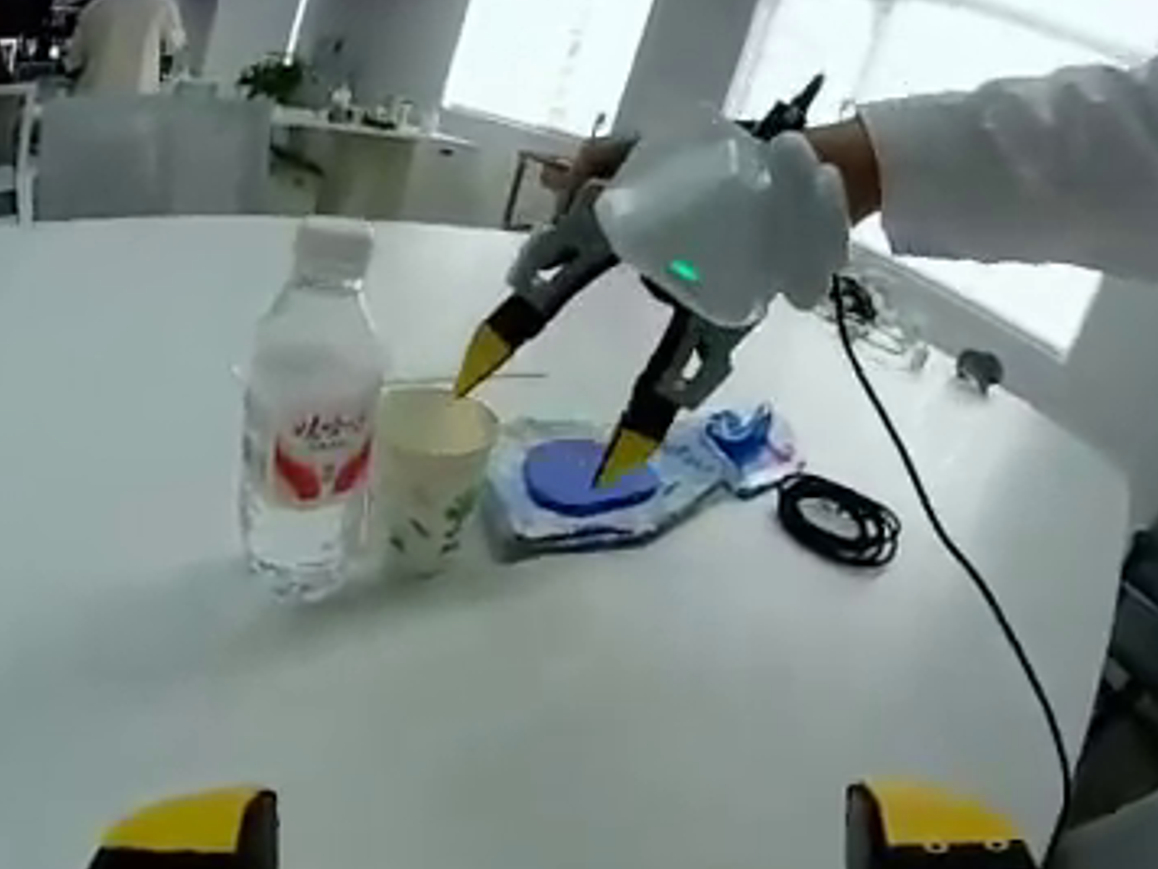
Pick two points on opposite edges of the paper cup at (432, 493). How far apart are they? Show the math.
Physical span ≈ 9.5 cm
Edge pixels: (428, 575), (439, 393)
Span in the image = √((439 - 428)² + (575 - 393)²) = 182 px
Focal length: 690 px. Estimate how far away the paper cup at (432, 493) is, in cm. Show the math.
Depth = focal length × physical span / span in the image = 690 × 9.5 / 182 = 36.0 cm
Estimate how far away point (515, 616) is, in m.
0.352
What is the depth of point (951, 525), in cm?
62.8
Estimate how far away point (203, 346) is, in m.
0.510
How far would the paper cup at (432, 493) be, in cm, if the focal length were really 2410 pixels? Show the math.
Depth = focal length × physical span / span in the image = 2410 × 9.5 / 182 = 125.8 cm
